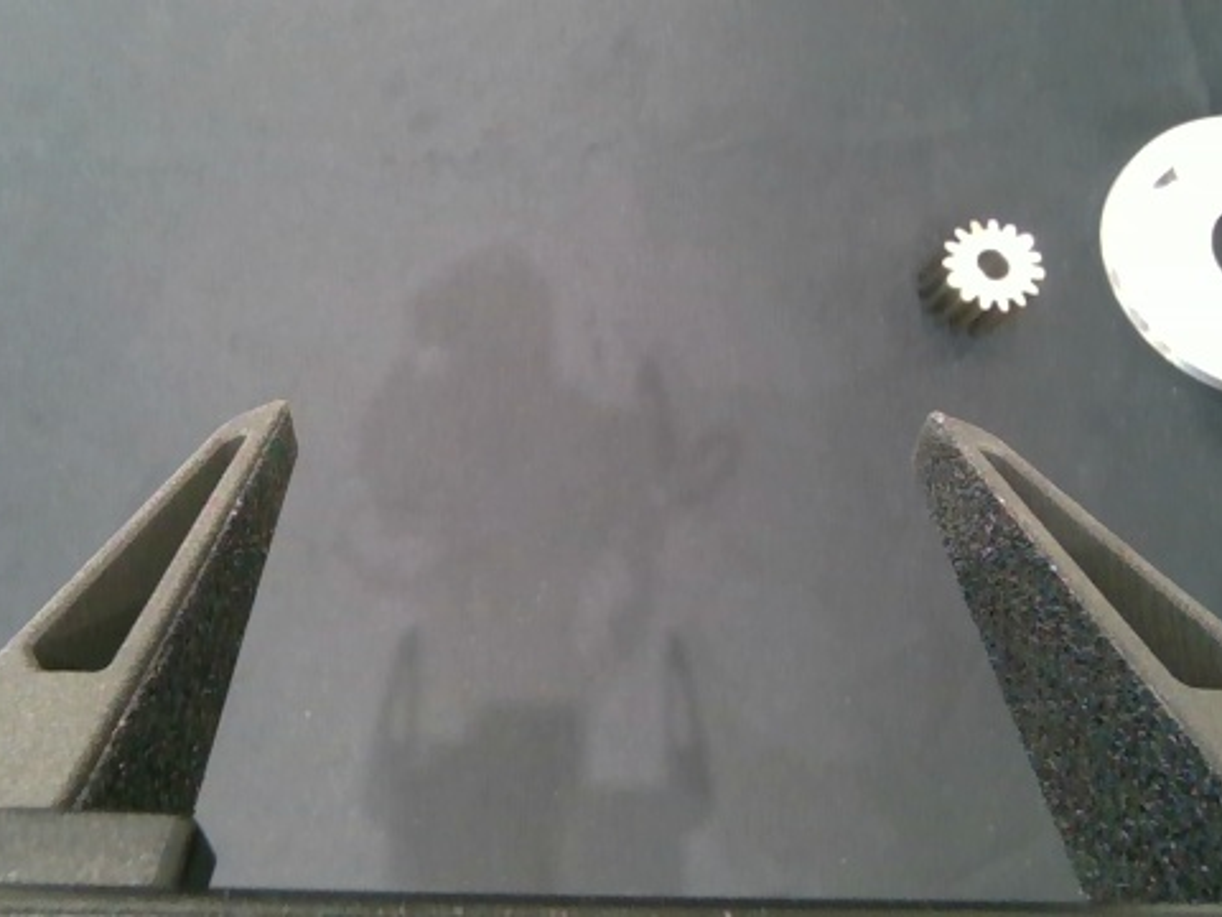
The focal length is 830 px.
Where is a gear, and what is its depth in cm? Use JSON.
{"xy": [981, 278], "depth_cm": 34.2}
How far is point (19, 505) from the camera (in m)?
0.332
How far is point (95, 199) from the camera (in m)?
0.366
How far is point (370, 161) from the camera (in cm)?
37.5
